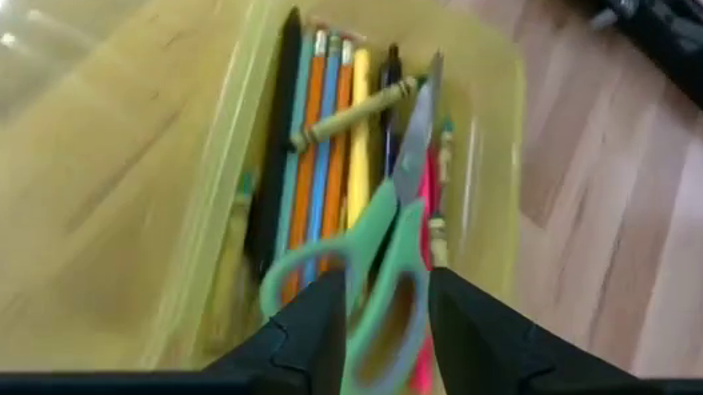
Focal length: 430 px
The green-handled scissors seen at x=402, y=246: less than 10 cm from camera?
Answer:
No.
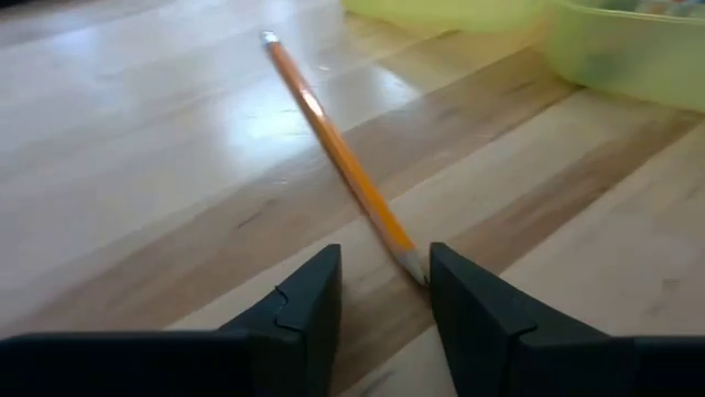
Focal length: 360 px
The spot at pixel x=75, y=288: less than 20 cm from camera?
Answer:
Yes.
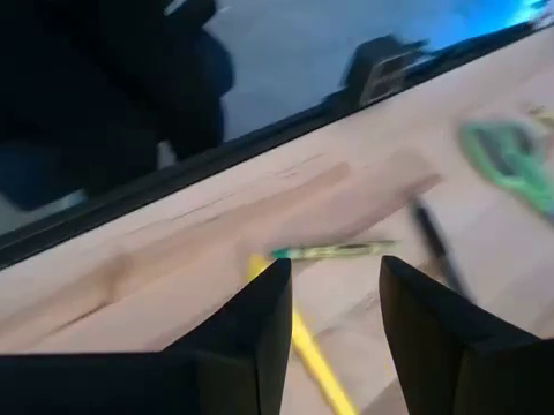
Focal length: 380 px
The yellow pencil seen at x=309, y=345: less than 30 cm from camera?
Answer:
Yes.
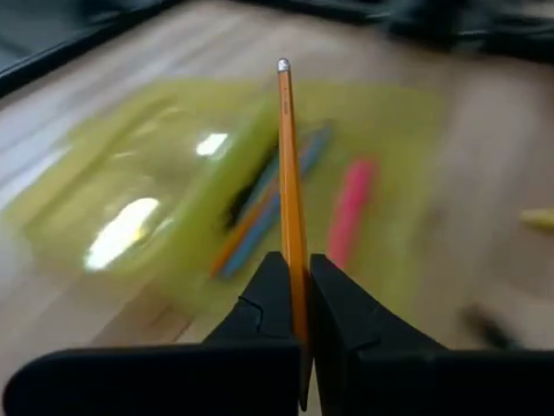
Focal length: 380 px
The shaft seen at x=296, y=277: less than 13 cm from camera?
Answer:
Yes.
